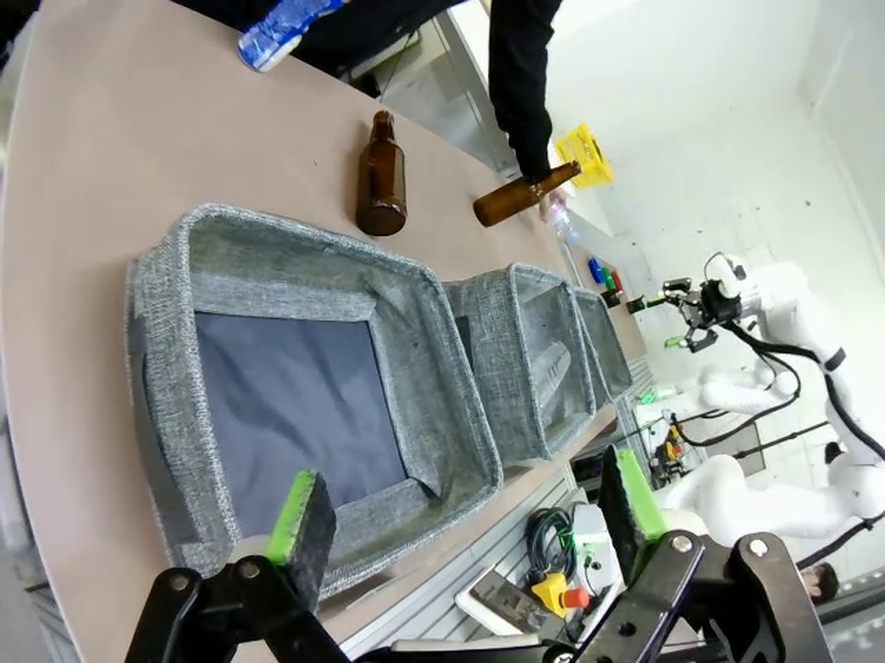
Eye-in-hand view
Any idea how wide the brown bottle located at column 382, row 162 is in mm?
Around 49 millimetres, I'd say.
